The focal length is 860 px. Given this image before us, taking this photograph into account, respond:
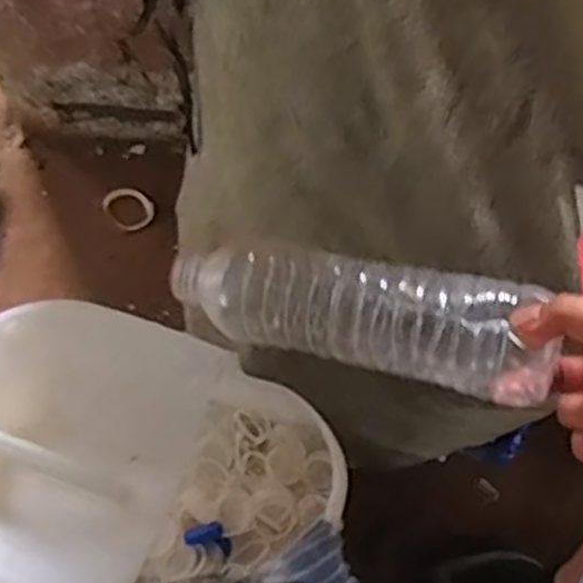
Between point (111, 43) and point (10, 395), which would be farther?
point (111, 43)

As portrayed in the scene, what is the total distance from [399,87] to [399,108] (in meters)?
0.014

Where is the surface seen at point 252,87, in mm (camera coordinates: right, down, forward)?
(-26, -136, 582)

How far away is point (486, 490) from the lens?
90.4 cm

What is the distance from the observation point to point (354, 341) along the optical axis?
1.425 ft

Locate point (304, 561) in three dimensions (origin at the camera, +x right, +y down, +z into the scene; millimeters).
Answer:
(8, 179, 563)

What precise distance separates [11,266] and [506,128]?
67.3 centimetres

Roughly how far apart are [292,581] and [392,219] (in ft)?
0.803

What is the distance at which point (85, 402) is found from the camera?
1.910 feet

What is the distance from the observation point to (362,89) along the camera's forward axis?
0.516 meters

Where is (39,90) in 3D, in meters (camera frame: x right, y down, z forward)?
(-0.286, -0.228, 0.997)

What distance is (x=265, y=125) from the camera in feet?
1.946

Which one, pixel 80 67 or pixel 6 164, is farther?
pixel 6 164

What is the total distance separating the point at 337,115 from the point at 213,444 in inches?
12.28

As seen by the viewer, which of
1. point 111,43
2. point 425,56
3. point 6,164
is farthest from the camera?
point 6,164

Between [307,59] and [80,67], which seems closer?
[307,59]

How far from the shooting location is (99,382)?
58.4 cm

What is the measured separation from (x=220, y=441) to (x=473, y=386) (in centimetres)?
33.9

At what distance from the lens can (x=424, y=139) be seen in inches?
20.43

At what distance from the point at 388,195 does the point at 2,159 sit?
26.27 inches

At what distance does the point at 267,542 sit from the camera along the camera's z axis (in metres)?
0.675

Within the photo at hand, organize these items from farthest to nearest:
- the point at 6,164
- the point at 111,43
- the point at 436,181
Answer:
the point at 6,164, the point at 111,43, the point at 436,181

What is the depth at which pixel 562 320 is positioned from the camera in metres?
0.385
